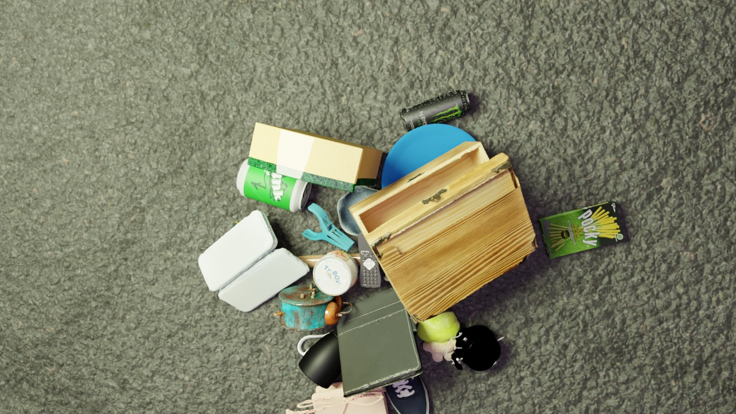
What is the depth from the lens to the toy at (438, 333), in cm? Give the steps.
Opposite edges: (438, 314), (438, 362)
Physical span across the view ~ 10.1 cm
Apparent span = 362 - 314 = 48 px
Focal length ~ 530 px
Depth = focal length * physical span / apparent span = 530 * 10.1 / 48 = 111.5 cm
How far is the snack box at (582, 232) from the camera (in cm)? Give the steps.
Opposite edges: (544, 239), (619, 220)
Physical span across the view ~ 15.7 cm
Apparent span = sqrt((619 - 544)**2 + (239 - 220)**2) = 77 px
Depth = focal length * physical span / apparent span = 530 * 15.7 / 77 = 108.1 cm
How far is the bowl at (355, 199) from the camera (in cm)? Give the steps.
Opposite edges: (364, 185), (345, 232)
Physical span across the view ~ 10.5 cm
Apparent span = sqrt((364 - 345)**2 + (232 - 185)**2) = 51 px
Depth = focal length * physical span / apparent span = 530 * 10.5 / 51 = 109.1 cm
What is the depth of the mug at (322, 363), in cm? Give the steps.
Opposite edges: (327, 333), (326, 388)
Physical span across the view ~ 11.8 cm
Apparent span = sqrt((327 - 326)**2 + (388 - 333)**2) = 55 px
Depth = focal length * physical span / apparent span = 530 * 11.8 / 55 = 113.7 cm
